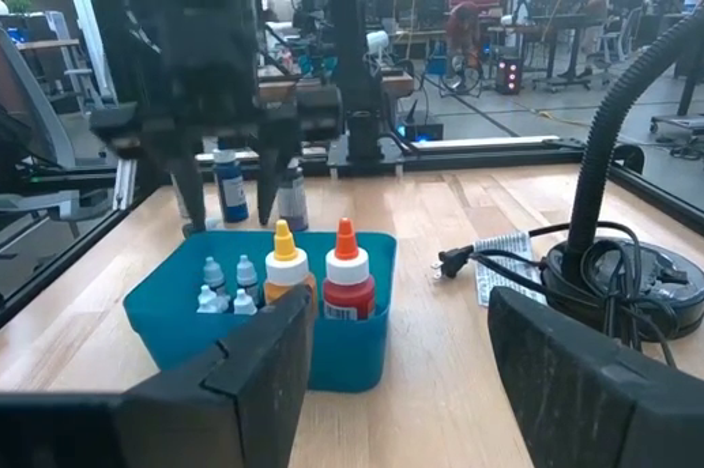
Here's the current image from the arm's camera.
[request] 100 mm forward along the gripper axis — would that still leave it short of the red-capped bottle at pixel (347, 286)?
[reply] Yes
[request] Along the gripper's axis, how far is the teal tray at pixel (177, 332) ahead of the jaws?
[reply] 6 in
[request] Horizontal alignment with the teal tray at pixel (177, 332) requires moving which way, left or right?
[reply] Left
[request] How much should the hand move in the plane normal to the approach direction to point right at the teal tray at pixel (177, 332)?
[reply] Left by 5 in; down by 4 in
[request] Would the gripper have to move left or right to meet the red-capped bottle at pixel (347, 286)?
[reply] Left
